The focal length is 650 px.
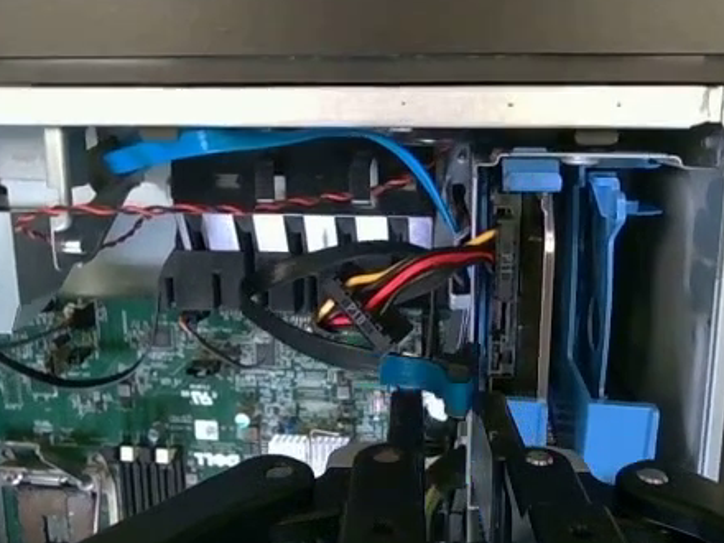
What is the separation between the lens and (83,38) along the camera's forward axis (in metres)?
0.18

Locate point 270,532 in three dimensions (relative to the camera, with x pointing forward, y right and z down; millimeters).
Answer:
(98, -13, 38)

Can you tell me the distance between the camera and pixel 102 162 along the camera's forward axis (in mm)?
216

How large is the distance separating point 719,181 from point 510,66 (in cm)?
6.9

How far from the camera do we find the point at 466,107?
16.9 centimetres

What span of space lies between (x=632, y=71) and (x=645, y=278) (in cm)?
11.2

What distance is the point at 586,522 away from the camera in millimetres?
86

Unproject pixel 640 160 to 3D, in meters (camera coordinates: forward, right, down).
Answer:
(0.189, 0.084, -0.034)

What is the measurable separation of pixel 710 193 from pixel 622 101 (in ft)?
0.15

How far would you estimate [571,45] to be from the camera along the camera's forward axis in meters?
0.16

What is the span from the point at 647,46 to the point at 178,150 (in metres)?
0.14

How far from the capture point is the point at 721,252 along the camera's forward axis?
0.570 feet

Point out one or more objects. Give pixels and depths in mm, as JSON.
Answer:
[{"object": "empty blue carrier", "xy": [599, 306], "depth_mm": 222}, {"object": "disk", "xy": [525, 293], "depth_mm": 198}]

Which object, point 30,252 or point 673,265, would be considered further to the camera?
point 30,252

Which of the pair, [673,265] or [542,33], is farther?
[673,265]

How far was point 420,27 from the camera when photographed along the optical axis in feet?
0.54

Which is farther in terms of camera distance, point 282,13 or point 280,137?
point 280,137

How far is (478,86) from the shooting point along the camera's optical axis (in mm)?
168
